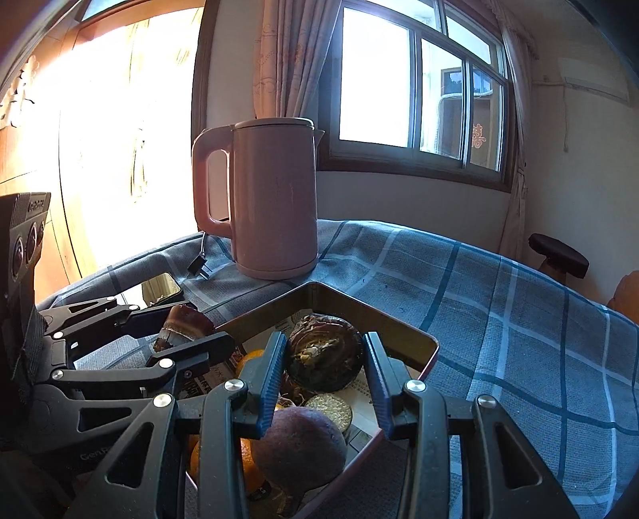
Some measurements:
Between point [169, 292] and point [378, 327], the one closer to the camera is point [378, 327].
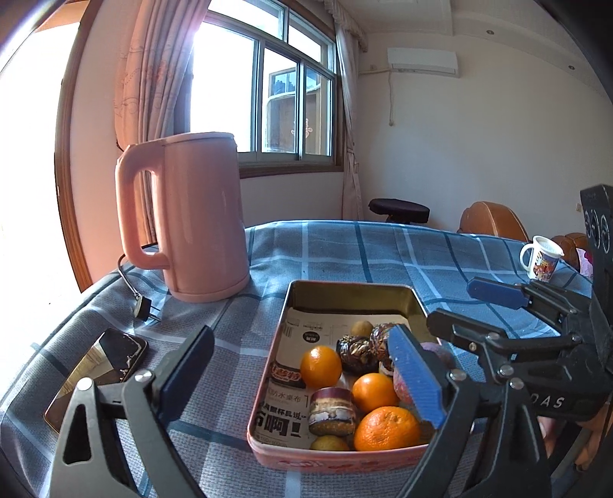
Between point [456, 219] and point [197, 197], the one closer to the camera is point [197, 197].
